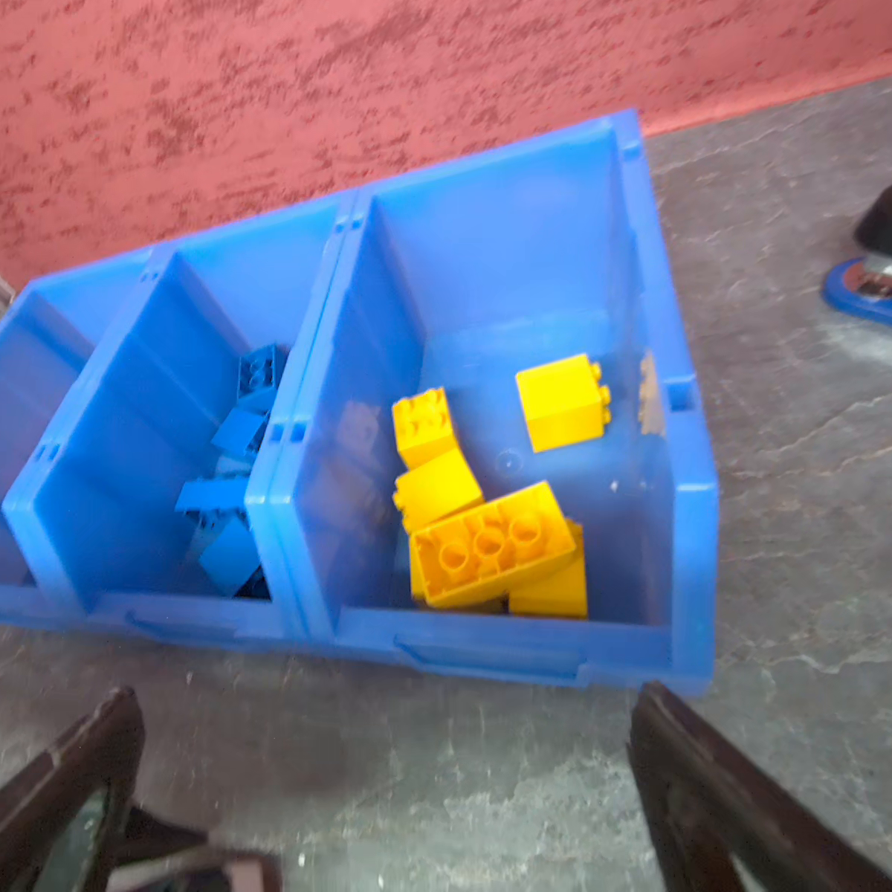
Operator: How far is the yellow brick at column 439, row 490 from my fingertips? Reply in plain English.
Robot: The gap between the jaw tips and the yellow brick at column 439, row 490 is about 17.0 centimeters.
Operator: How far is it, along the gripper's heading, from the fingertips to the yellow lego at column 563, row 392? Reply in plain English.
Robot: Depth-wise, along the approach, the yellow lego at column 563, row 392 lies in front of the fingers by 18.8 centimeters.
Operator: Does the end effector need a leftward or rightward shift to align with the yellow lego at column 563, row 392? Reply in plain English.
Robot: Relative to the end effector, the yellow lego at column 563, row 392 falls on the right.
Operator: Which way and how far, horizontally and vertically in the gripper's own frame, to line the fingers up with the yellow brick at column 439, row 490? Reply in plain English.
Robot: The sideways and vertical offset from the gripper's axis to the yellow brick at column 439, row 490 is 3.0 centimeters to the right and 5.2 centimeters down.
